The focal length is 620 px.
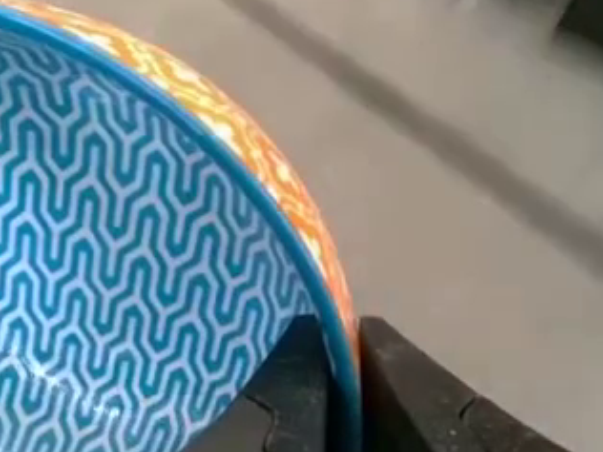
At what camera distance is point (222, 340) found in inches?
4.48

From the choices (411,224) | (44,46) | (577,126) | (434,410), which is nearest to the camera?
(434,410)

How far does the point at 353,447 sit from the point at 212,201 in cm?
4.7

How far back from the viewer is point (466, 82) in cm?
230.8

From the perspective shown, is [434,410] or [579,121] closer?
[434,410]

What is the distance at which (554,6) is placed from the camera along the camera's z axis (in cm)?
283.4

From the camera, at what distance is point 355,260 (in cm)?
162.8

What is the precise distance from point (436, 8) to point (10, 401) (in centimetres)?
274.1

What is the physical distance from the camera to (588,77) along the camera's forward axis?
98.85 inches

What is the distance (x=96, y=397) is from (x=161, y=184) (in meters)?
0.044

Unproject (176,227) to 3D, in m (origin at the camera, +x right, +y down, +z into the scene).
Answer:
(-0.023, 0.000, 0.113)

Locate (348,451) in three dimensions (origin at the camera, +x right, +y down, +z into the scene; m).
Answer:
(0.007, 0.032, 0.089)

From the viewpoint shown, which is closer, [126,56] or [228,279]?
[126,56]

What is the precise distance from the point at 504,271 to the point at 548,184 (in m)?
0.466

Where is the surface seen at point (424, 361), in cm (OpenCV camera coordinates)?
(1.7, 1.9, 8.5)

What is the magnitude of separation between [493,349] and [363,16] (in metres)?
1.480

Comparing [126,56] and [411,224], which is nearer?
[126,56]

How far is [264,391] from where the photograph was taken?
7.5 cm

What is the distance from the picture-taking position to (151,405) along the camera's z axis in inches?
4.58

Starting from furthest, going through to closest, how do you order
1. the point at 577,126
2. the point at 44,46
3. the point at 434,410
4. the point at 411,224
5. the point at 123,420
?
the point at 577,126
the point at 411,224
the point at 123,420
the point at 44,46
the point at 434,410

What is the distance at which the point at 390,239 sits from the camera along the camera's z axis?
1.708 m

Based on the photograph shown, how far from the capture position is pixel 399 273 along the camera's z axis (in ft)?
5.343

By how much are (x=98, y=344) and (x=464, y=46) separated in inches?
100.28
